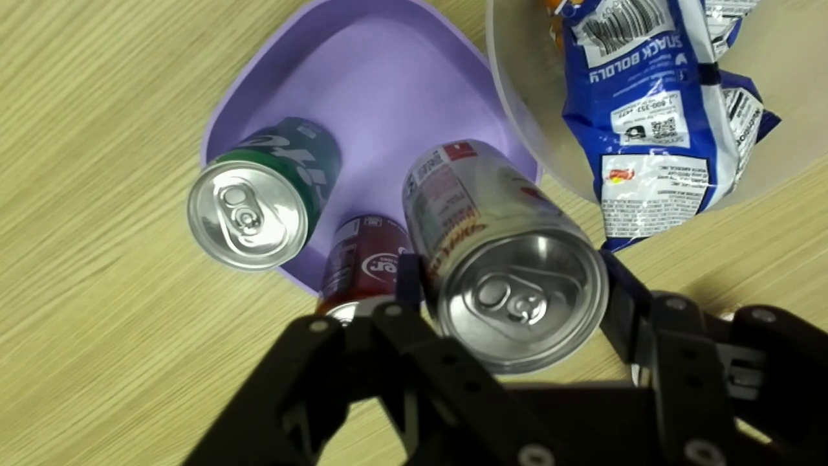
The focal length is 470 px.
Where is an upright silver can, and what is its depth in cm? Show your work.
Position in the image: (497, 252)
Edge pixels: (437, 317), (547, 201)
Apparent size = sqrt((547 - 437)^2 + (317 - 201)^2) = 160 px
Real size ≈ 5.0 cm
Distance = focal length * real size / apparent size = 470 * 5.0 / 160 = 14.7 cm
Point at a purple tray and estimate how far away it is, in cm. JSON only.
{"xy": [388, 83], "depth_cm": 29.3}
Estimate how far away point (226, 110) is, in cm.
26.9
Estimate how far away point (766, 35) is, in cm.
27.0
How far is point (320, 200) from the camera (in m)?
0.235
